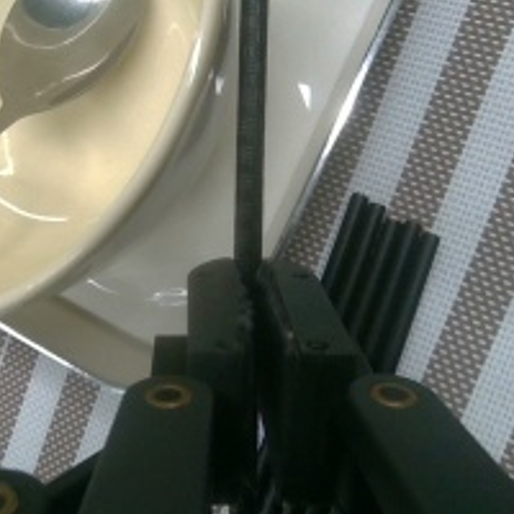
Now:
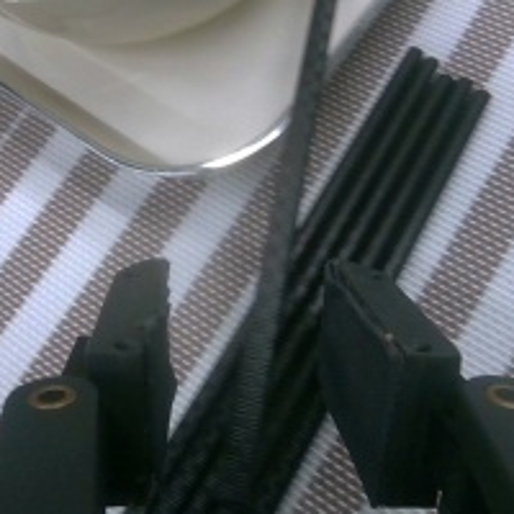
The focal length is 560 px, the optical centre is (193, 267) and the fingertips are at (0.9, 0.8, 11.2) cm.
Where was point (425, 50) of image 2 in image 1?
[367, 196]
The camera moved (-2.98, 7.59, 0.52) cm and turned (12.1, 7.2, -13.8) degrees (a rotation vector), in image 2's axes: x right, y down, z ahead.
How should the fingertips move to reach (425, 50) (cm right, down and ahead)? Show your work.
Match in image 1: (367, 196)
Lens distortion: small
With the camera's turn undone = (367, 196) rotated by (-12.1, -7.2, 13.8) degrees = (291, 348)
Disparity in y = 348 − 50 = 298 px
Pixels from centre = 348 − 267 = 81 px
Depth = (focal length × move down − pixels from centre × move ahead) ÷ disparity = (560 × 7.59 − 81 × 0.52) ÷ 298 = (4250.4 − 42.12) ÷ 298 = 4208.28 ÷ 298 = 14.1 cm
Right of the camera = (x − centre x) × depth ÷ focal length = (425 − 193) × 14.1 ÷ 560 = 5.8 cm
Down from the camera = (y − centre y) × depth ÷ focal length = (50 − 267) × 14.1 ÷ 560 = -5.5 cm
Offset = (right, down, depth) − fingertips = (5.8, -5.5, 14.1) − (0.9, 0.8, 11.2) = (4.9, -6.3, 2.9) cm
Would the fingertips close on that exact spot? no
